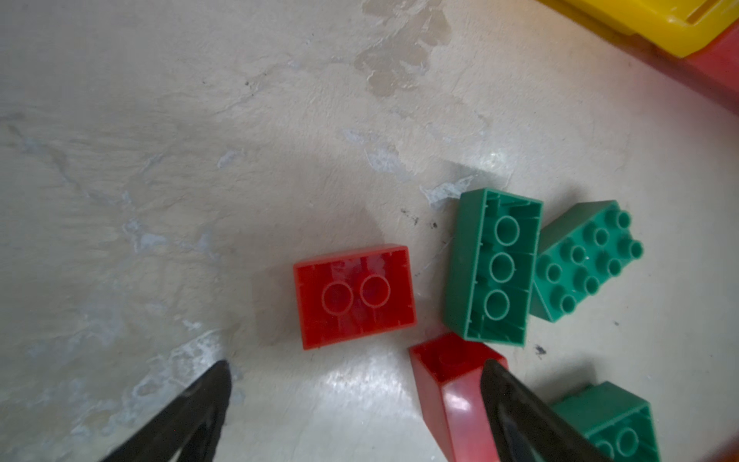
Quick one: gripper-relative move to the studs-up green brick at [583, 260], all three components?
Right: 11.3 centimeters, up: 1.6 centimeters, forward: 4.2 centimeters
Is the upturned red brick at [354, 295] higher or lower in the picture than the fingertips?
Higher
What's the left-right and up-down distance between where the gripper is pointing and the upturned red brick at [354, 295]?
Right: 0.1 centimeters, up: 1.2 centimeters
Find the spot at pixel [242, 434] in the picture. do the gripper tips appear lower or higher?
Higher
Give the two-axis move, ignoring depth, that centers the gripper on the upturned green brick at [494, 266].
Right: 6.9 centimeters, up: 1.4 centimeters
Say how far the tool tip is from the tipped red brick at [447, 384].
Approx. 4.1 centimeters
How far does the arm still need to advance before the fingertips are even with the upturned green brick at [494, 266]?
Approx. 4.1 centimeters
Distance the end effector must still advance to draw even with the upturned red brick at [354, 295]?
Approx. 2.4 centimeters
